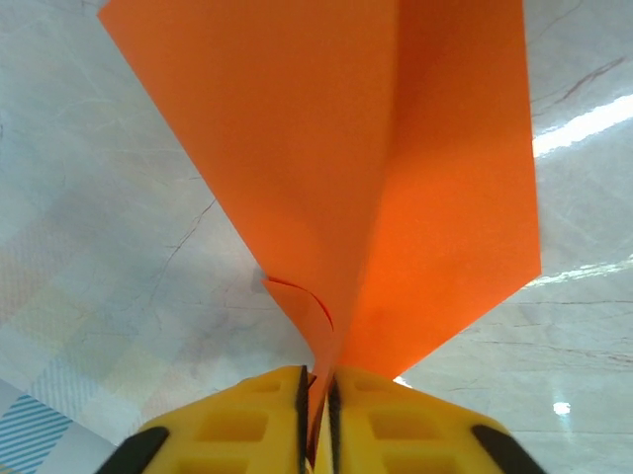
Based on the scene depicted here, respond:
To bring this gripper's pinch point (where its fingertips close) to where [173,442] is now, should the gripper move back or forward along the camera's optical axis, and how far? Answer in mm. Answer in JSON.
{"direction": "back", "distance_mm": 33}

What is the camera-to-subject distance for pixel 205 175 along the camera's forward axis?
131mm

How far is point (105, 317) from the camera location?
0.247 m

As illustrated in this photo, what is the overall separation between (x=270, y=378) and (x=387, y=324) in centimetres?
7.1

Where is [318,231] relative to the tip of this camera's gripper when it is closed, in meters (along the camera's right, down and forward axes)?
(0.001, -0.037, 0.035)

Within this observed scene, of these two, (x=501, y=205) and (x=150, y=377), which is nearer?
(x=501, y=205)

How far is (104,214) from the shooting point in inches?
6.60

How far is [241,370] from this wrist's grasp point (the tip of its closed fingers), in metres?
0.156

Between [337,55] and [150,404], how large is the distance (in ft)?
1.203

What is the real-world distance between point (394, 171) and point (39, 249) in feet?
0.671

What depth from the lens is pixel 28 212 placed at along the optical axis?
0.188 m

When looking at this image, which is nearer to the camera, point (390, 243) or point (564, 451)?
point (390, 243)

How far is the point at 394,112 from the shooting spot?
93 mm

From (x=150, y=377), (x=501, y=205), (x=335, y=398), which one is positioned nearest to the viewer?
(x=335, y=398)

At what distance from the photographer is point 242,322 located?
7.61 inches

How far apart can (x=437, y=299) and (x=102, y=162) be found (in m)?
0.130

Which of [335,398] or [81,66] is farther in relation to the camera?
[81,66]

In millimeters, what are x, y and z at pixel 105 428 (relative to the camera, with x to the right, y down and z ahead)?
(-277, 255, 517)

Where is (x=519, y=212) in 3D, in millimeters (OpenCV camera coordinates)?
(54, -7, 101)

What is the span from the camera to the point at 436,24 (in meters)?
0.078

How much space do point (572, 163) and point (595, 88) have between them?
1.8 cm

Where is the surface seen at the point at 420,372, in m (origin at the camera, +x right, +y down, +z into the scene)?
(0.049, 0.060, 0.173)

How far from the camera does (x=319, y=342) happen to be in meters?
0.167

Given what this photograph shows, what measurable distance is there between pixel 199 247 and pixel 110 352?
0.188m

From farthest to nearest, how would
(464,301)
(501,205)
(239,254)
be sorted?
(239,254) > (464,301) > (501,205)

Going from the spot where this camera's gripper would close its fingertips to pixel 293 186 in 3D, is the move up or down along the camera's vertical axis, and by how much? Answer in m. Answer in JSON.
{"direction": "up", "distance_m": 0.051}

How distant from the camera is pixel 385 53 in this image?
0.085 m
